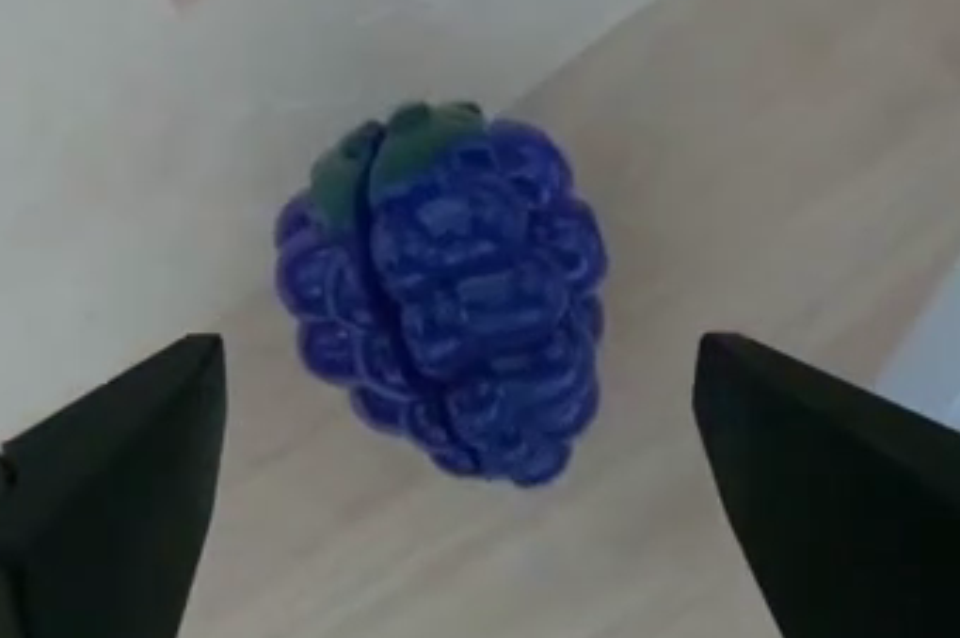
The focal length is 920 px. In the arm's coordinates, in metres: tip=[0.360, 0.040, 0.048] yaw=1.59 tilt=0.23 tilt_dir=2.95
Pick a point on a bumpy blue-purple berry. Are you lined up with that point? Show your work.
Bumpy blue-purple berry: at (444, 295)
Spot straight below the gripper: (457, 353)
Error right in the picture ≈ -0.002 m
Error up in the picture ≈ 0.008 m
Picture right, in the arm's axes = (cos(yaw), sin(yaw)) = (cos(1.59), sin(1.59)) = (-0.019, 1.000)
Picture up, in the arm's axes = (-sin(yaw), cos(yaw)) = (-1.000, -0.019)
Move = error right × picture right + error up × picture up = -0.002 × (-0.019, 1.000) + 0.008 × (-1.000, -0.019) = (-0.008, -0.002) m
New position = tip + move = (0.360, 0.040) + (-0.008, -0.002) = (0.352, 0.038) m
Length of the move = √((-0.008)² + (-0.002)²) = 0.008 m
Lined up (within 0.02 m)? 0.008 < 0.02, so yes
